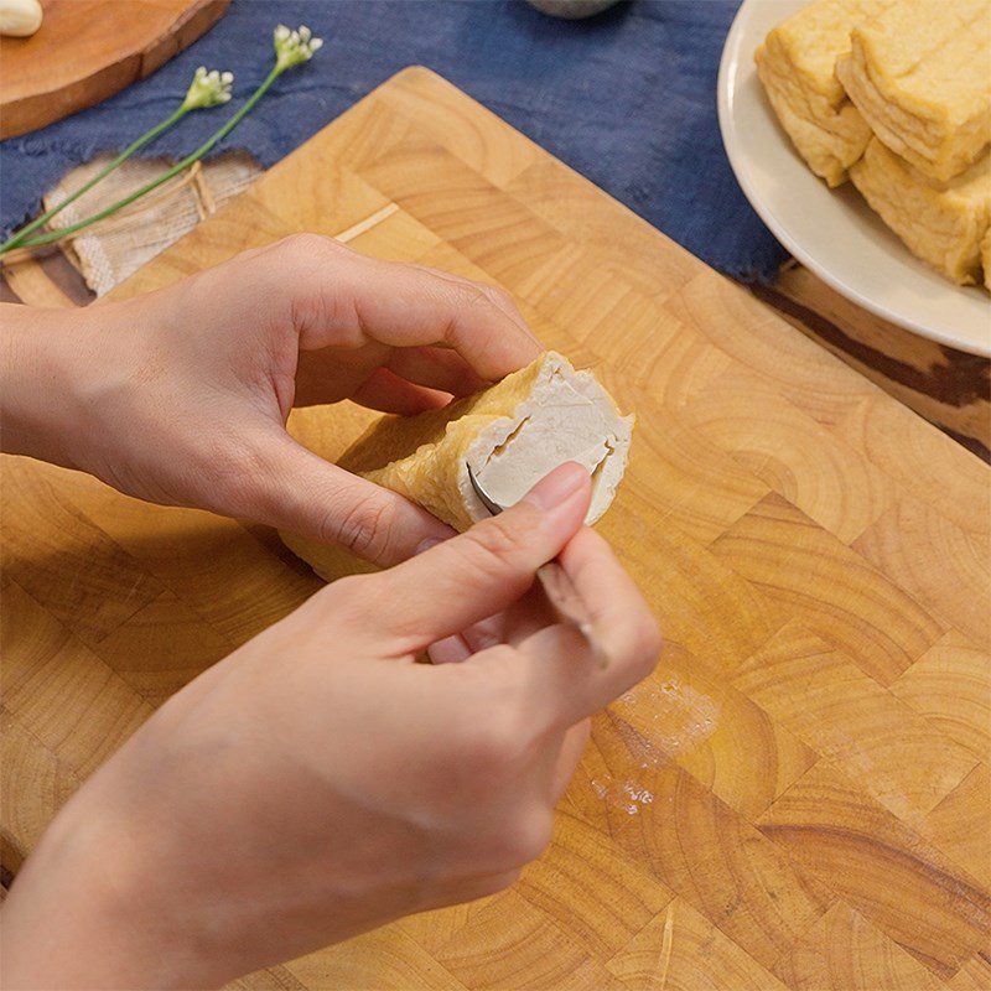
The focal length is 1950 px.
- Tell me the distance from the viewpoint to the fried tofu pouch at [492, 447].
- ~53.4cm
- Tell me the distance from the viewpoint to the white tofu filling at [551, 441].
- ~54.2cm
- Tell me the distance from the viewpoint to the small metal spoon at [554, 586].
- ~49.6cm
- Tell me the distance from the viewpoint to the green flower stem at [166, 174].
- ~74.0cm
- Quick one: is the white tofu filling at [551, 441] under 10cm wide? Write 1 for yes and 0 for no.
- 1
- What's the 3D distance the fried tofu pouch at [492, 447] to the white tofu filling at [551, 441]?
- ~1.9cm
